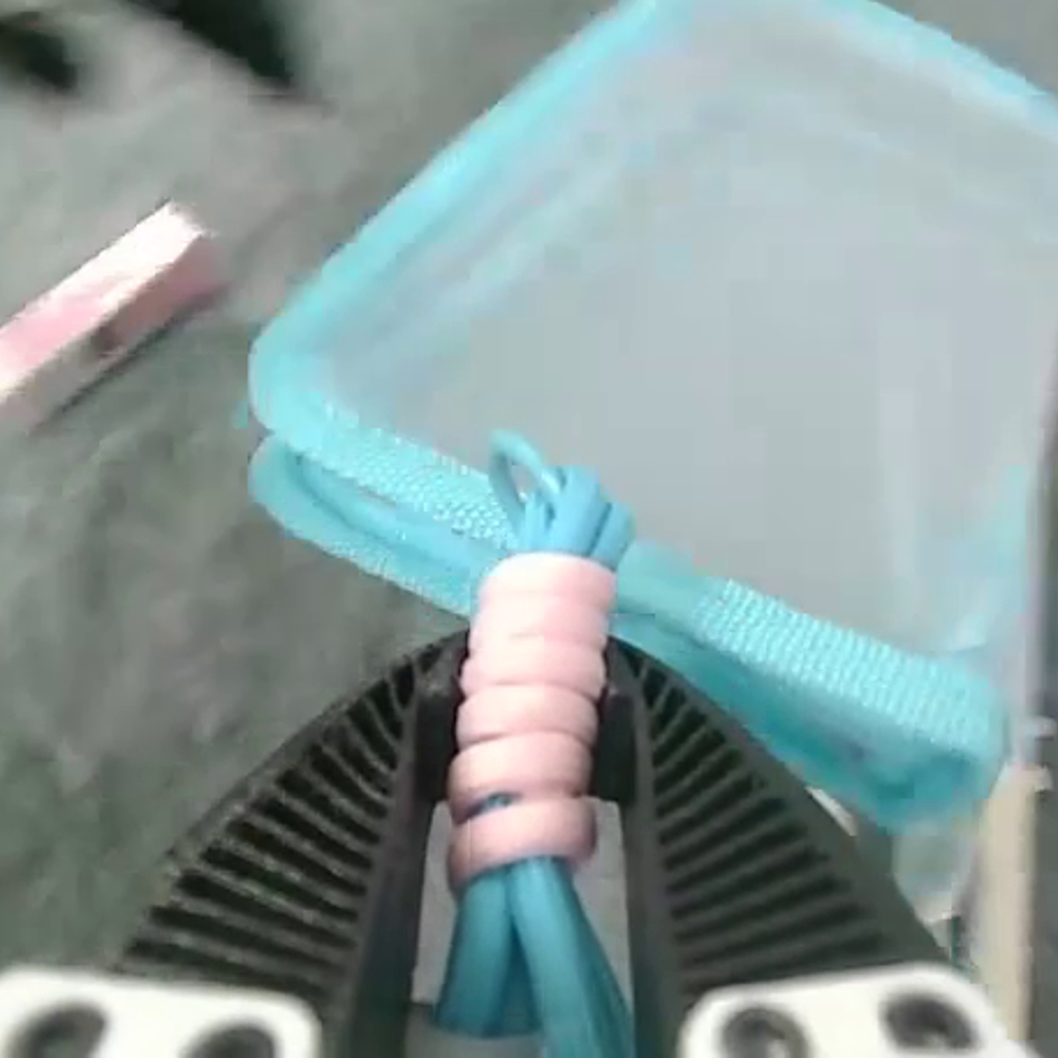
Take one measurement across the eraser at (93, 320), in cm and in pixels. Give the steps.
True size ~ 2.5 cm
Opposite edges: (65, 280), (121, 359)
Size in pixels = sqrt((121 - 65)**2 + (359 - 280)**2) = 97 px
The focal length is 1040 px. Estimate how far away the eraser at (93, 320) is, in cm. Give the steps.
Distance from the camera = focal length * true size / size in pixels = 1040 * 2.5 / 97 = 26.8 cm
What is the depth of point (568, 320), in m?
0.261
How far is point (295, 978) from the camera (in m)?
0.080
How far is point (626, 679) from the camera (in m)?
0.124
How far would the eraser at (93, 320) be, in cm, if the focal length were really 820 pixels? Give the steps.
Distance from the camera = focal length * true size / size in pixels = 820 * 2.5 / 97 = 21.1 cm
